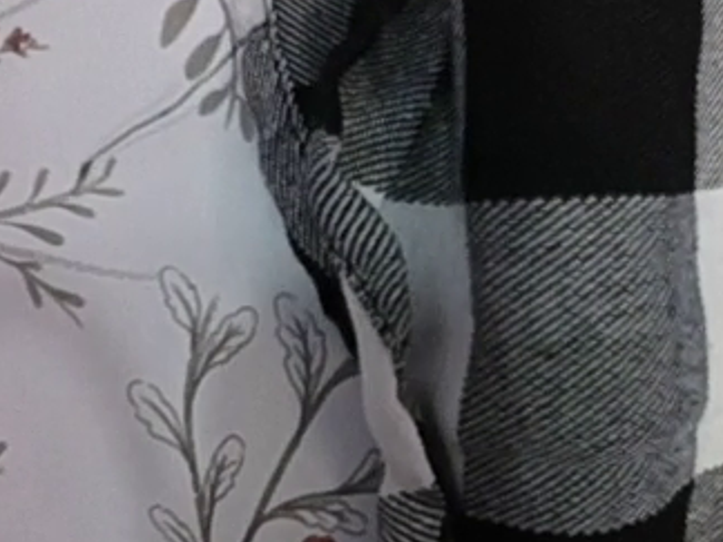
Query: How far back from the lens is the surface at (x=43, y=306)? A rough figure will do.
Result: 11 cm
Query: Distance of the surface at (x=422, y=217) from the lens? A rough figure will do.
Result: 9 cm
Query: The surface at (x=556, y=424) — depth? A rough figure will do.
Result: 8 cm
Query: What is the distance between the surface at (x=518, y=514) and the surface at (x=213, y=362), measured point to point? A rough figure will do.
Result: 5 cm
